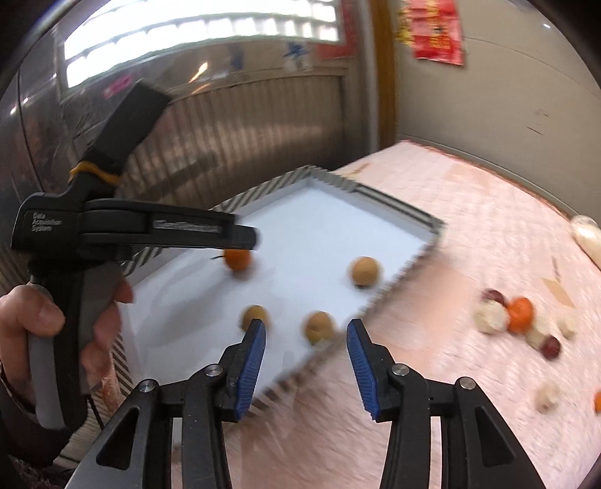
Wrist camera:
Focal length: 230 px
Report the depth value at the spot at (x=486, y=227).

Somewhere near 25.0 centimeters.

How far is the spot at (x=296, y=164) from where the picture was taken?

Roughly 51.5 centimeters from the viewpoint.

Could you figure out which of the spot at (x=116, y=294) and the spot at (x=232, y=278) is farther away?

That's the spot at (x=232, y=278).

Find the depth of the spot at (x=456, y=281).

Looks like 19.5 centimeters.

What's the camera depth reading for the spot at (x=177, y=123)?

About 28.6 centimeters from the camera.

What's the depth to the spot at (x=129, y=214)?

I'd say 7.6 centimeters.

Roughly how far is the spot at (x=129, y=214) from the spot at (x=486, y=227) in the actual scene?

Close to 38.2 centimeters.

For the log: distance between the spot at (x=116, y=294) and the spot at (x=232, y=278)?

I get 13.6 centimeters.

